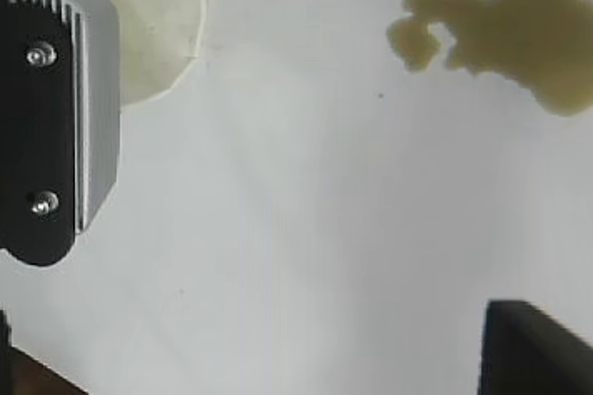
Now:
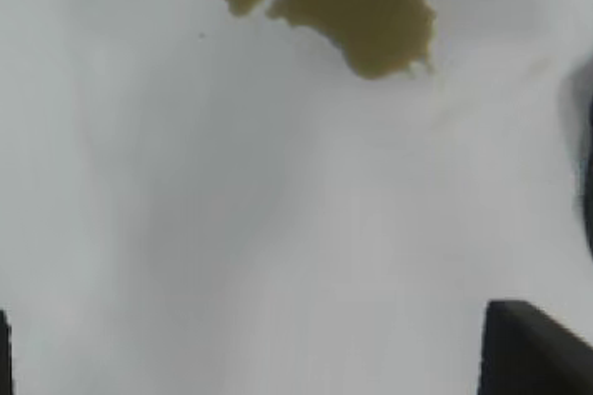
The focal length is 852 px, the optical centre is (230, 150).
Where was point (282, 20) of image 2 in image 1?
[462, 69]
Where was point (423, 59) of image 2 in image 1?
out of view
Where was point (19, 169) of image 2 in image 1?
[225, 247]
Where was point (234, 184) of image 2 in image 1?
[437, 238]
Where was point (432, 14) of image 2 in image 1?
out of view
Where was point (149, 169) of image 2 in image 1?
[349, 233]
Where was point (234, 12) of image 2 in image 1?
[410, 68]
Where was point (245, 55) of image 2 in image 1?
[429, 109]
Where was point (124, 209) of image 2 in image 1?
[330, 275]
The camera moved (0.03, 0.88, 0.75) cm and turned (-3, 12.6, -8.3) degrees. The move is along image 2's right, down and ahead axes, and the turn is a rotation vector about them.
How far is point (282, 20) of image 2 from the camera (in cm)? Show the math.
In image 1: (462, 69)
Lens distortion: small
Corrected for the turn = (462, 69) rotated by (3, -12.6, 8.3) degrees = (283, 47)
Parallax in y = 47 − 20 = 27 px
Pixels from centre = 47 − 150 = -103 px
Depth = (focal length × move down − pixels from centre × move ahead) / parallax = (852 × 0.88 − (-103) × 0.75) / 27 = (749.76 − (-77.25)) / 27 = 827.01 / 27 = 30.6 cm
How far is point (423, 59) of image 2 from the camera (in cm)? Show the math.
In image 1: out of view, so can't triangulate
Estimated depth ≈ 27.5 cm
